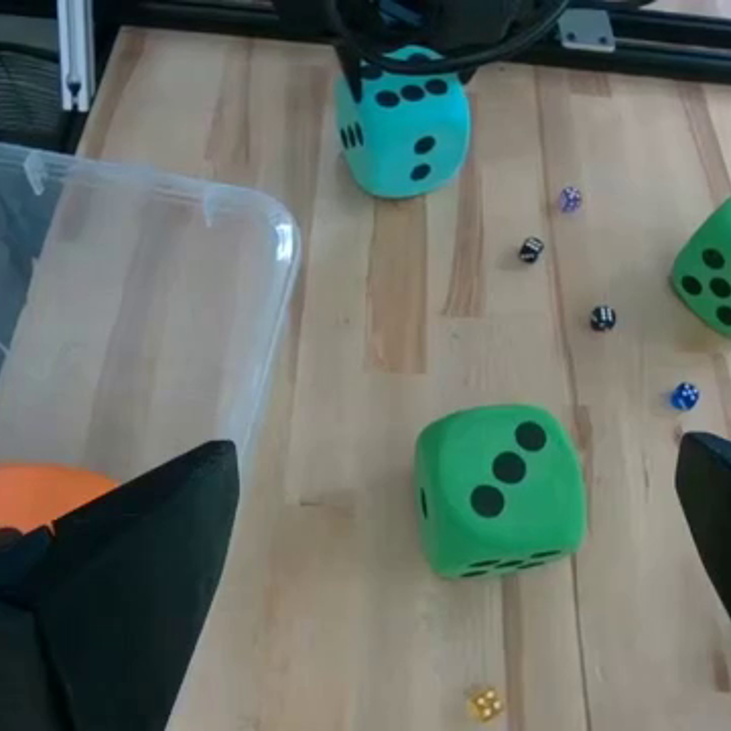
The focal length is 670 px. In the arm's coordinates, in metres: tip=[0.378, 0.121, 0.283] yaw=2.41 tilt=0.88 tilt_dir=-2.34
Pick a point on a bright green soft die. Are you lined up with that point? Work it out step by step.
Bright green soft die: at (498, 463)
Going straight down, the gripper lands at: (407, 662)
Error right in the picture ≈ 0.043 m
Error up in the picture ≈ 0.087 m
Picture right, in the arm's axes = (cos(yaw), sin(yaw)) = (cos(2.41), sin(2.41)) = (-0.744, 0.668)
Picture up, in the arm's axes = (-sin(yaw), cos(yaw)) = (-0.668, -0.744)
Move = error right × picture right + error up × picture up = 0.043 × (-0.744, 0.668) + 0.087 × (-0.668, -0.744) = (-0.090, -0.036) m
Goal = tip + move = (0.378, 0.121) + (-0.090, -0.036) = (0.288, 0.085) m
Distance to move = √((-0.090)² + (-0.036)²) = 0.097 m
Lined up (within 0.02 m)? 0.097 ≥ 0.02, so no
